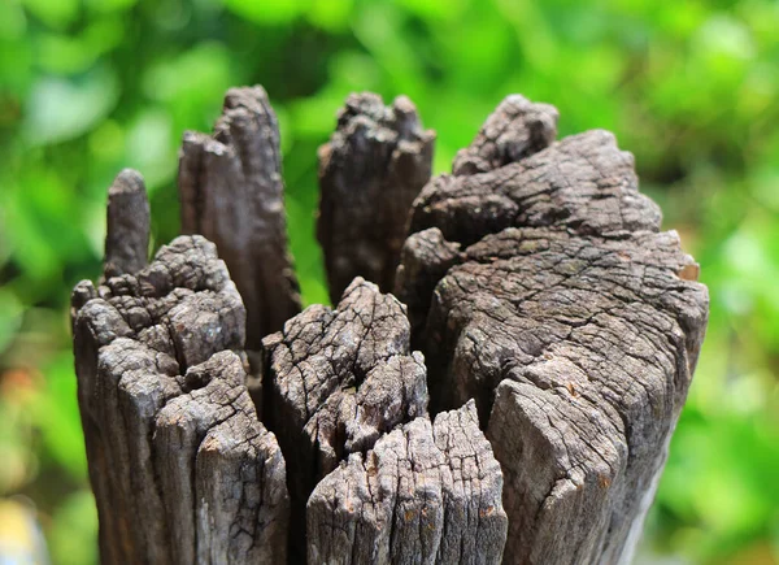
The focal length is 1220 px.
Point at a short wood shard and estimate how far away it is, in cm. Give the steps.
Position in the image: (243, 205)
Edges: (227, 91), (259, 346)
Apparent span = sqrt((259 - 227)^2 + (346 - 91)^2) = 257 px
Actual span ≈ 6.5 cm
Distance from the camera = focal length * actual span / apparent span = 1220 * 6.5 / 257 = 30.9 cm
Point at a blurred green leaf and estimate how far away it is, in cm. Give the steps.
Position in the image: (69, 105)
Edges: (22, 130), (116, 81)
Apparent span = sqrt((116 - 22)^2 + (130 - 81)^2) = 106 px
Actual span ≈ 5.0 cm
Distance from the camera = focal length * actual span / apparent span = 1220 * 5.0 / 106 = 57.5 cm
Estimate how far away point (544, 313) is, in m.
0.28
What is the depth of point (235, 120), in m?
0.30
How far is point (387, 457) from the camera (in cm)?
25.8
